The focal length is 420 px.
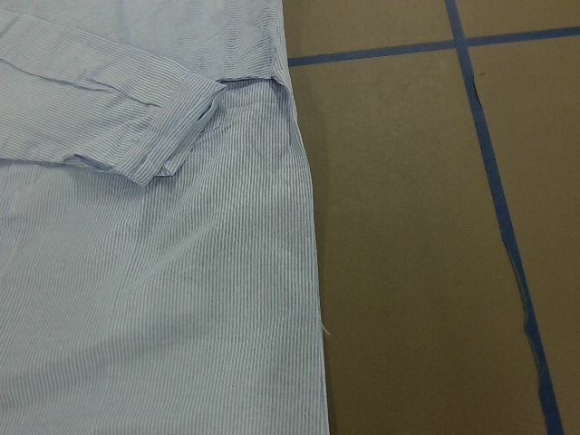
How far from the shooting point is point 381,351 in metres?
0.291

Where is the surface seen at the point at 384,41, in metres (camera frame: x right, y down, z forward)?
(0.088, -0.165, 0.395)

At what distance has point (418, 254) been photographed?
31.4 centimetres

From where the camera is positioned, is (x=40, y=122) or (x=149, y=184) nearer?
(x=149, y=184)

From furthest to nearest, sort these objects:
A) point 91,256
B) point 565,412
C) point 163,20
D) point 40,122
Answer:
point 163,20
point 40,122
point 91,256
point 565,412

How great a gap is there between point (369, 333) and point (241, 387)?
0.097 metres

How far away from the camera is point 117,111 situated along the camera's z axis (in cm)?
38.9

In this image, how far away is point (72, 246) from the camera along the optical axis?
342mm

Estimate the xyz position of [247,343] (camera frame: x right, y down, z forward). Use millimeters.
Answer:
(-31, 91, 300)

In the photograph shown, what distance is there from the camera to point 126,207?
13.90 inches

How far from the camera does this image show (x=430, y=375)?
0.282 metres

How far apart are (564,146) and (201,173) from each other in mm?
297

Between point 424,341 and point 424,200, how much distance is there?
107mm

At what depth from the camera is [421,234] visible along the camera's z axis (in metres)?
0.320

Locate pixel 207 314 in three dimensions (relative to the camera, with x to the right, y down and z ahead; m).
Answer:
(-0.062, 0.073, 0.308)

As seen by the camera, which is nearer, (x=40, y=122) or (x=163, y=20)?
(x=40, y=122)

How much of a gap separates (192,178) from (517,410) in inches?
11.54

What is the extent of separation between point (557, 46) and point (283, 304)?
0.331 metres

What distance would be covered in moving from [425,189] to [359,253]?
7.5 centimetres

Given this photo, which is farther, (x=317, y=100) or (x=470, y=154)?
(x=317, y=100)

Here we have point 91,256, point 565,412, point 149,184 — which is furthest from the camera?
point 149,184

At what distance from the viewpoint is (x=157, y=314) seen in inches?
12.08

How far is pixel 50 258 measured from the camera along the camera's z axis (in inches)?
13.40
